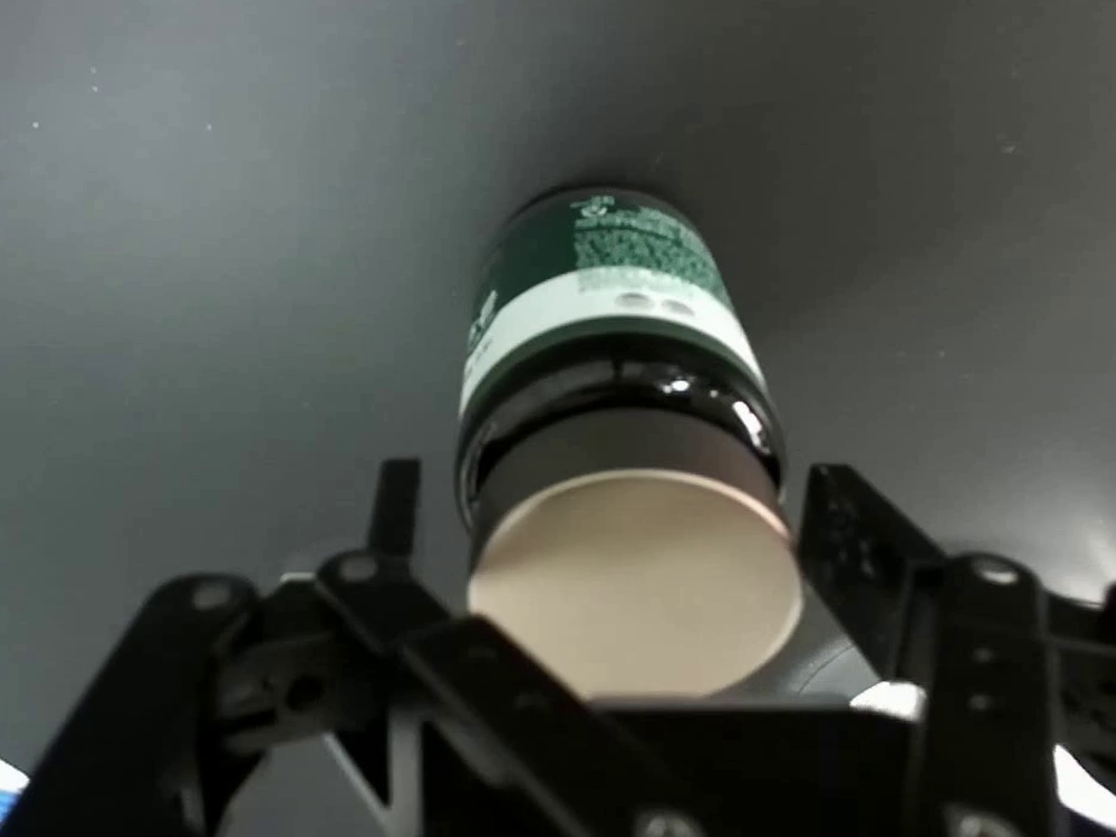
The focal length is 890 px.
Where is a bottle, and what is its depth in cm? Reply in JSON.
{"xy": [621, 442], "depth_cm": 14.3}
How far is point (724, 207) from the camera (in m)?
0.227
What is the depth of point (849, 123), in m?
0.213
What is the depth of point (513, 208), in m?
0.231
